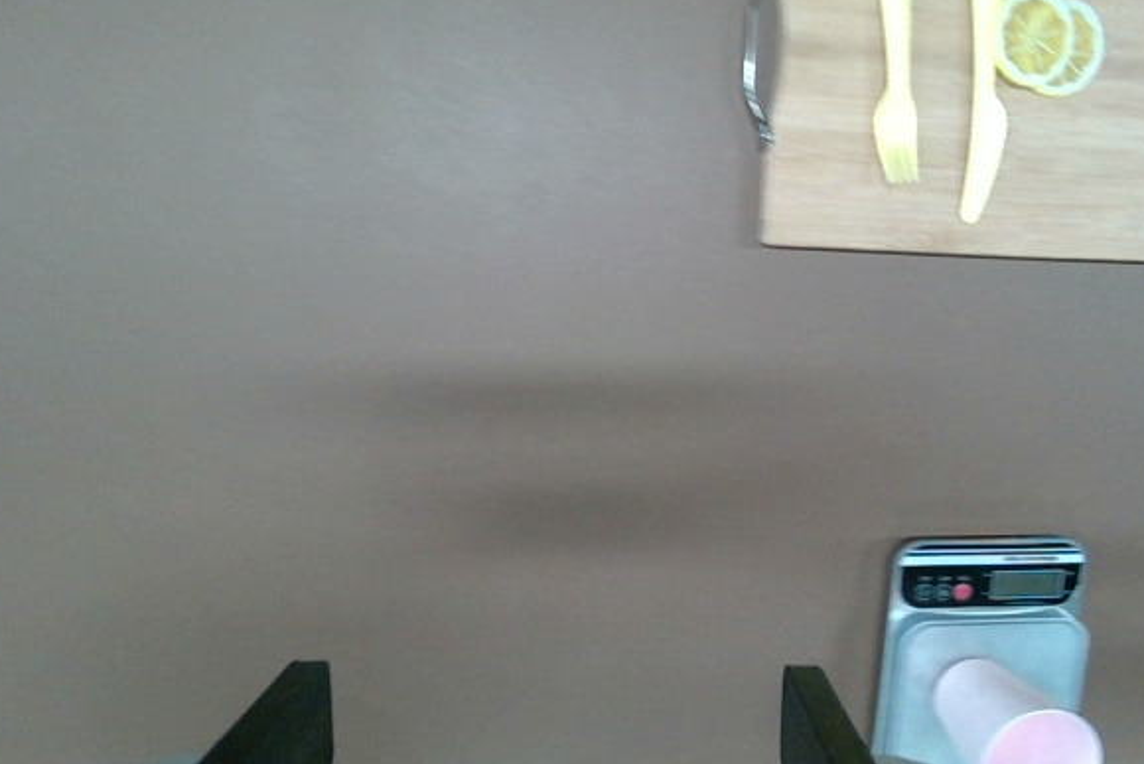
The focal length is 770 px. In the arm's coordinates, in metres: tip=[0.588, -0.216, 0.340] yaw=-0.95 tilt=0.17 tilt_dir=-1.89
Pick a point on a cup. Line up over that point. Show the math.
Cup: at (1032, 755)
Where the gripper would land: (539, 373)
Gap right in the image ≈ 0.285 m
Gap up in the image ≈ -0.220 m
Image right, in the arm's axes = (cos(yaw), sin(yaw)) = (cos(-0.95), sin(-0.95)) = (0.582, -0.813)
Image up, in the arm's axes = (-sin(yaw), cos(yaw)) = (0.813, 0.582)
Move = gap right · image right + gap up · image up = 0.285 · (0.582, -0.813) + (-0.220) · (0.813, 0.582) = (-0.013, -0.360) m
Goal = tip + move = (0.588, -0.216) + (-0.013, -0.360) = (0.575, -0.576) m
Length of the move = √((-0.013)² + (-0.360)²) = 0.360 m
Already lined up (within 0.02 m)? 0.360 ≥ 0.02, so no
